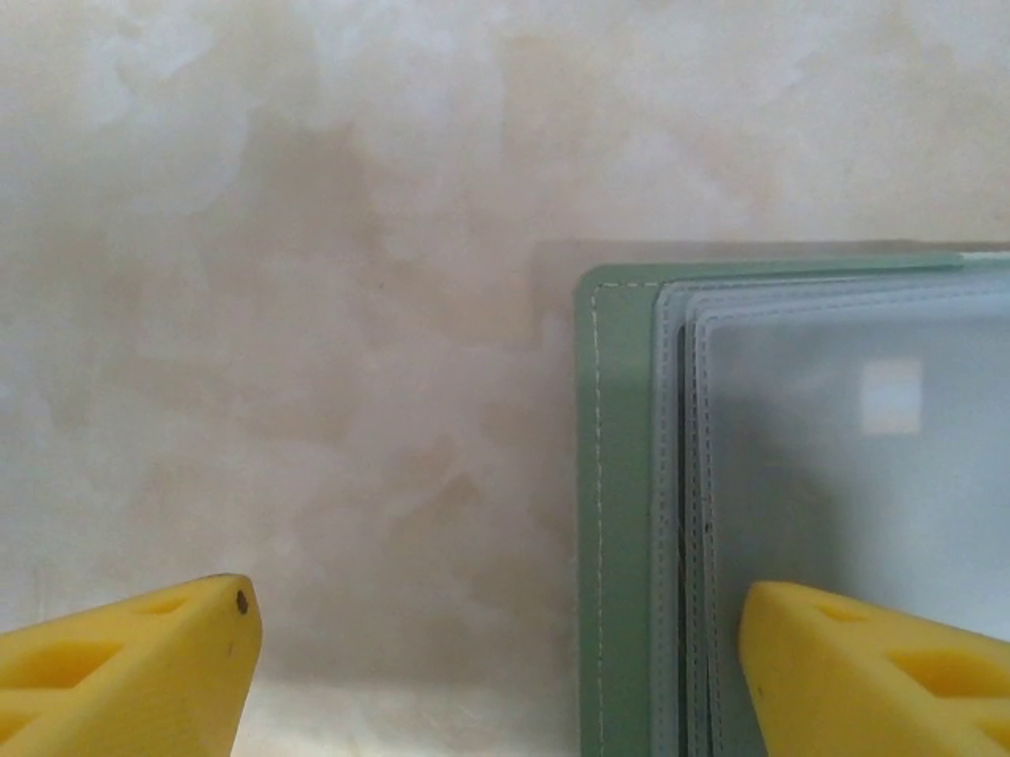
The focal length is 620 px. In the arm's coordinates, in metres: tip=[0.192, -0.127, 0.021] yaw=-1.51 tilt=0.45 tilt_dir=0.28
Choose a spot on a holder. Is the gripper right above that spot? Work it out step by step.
Holder: at (624, 521)
Spot straight below the gripper: (508, 579)
Gap right in the picture ≈ 0.020 m
Gap up in the picture ≈ 0.011 m
Picture right, in the arm's axes = (cos(yaw), sin(yaw)) = (cos(-1.51), sin(-1.51)) = (0.061, -0.998)
Picture up, in the arm's axes = (-sin(yaw), cos(yaw)) = (0.998, 0.061)
Move = gap right × picture right + gap up × picture up = 0.020 × (0.061, -0.998) + 0.011 × (0.998, 0.061) = (0.012, -0.019) m
New position = tip + move = (0.192, -0.127) + (0.012, -0.019) = (0.204, -0.146) m
Distance to move = √(0.012² + (-0.019)²) = 0.022 m
Lined up (within 0.02 m)? 0.022 ≥ 0.02, so no
